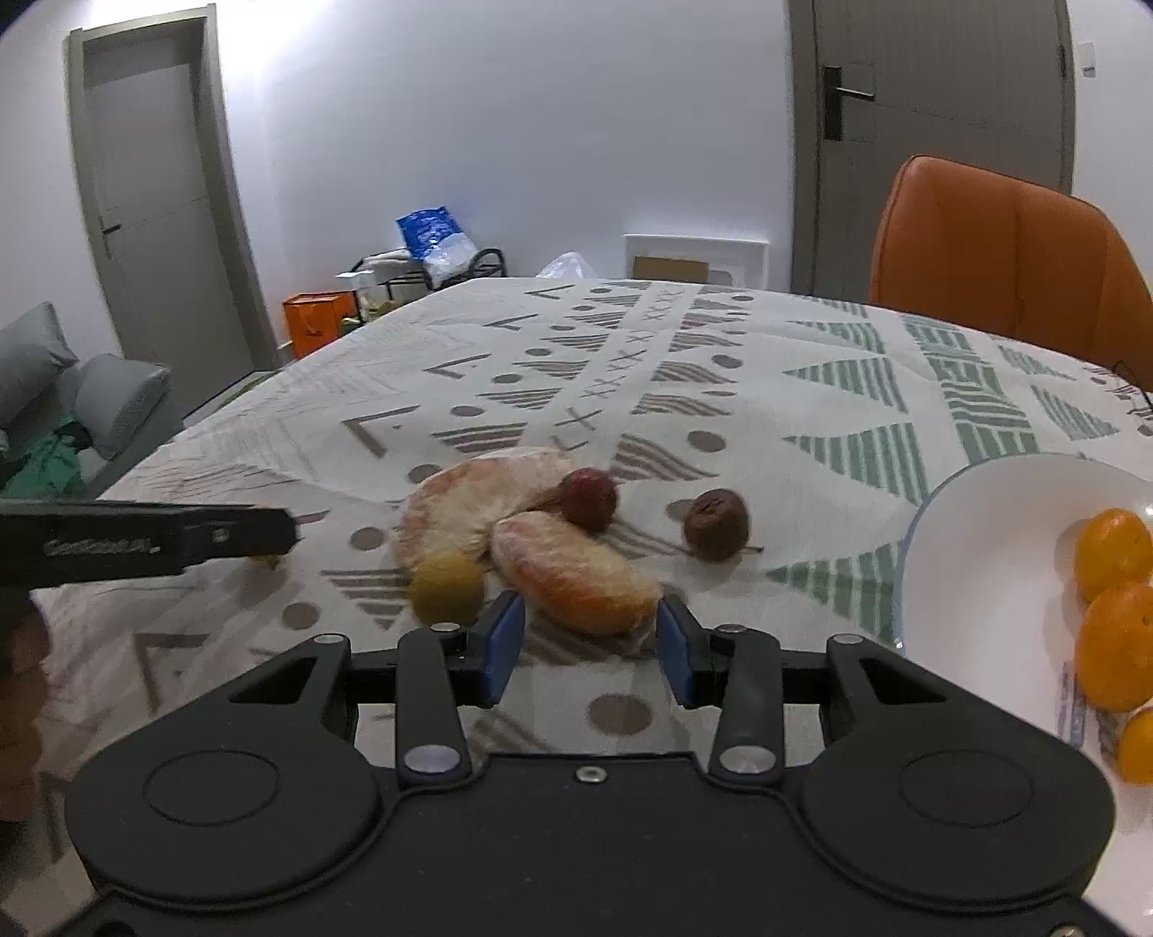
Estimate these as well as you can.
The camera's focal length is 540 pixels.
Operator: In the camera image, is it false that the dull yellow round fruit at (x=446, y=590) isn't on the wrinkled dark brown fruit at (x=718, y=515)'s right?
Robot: no
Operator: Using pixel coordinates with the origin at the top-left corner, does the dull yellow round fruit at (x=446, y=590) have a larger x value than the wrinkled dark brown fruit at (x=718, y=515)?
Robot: no
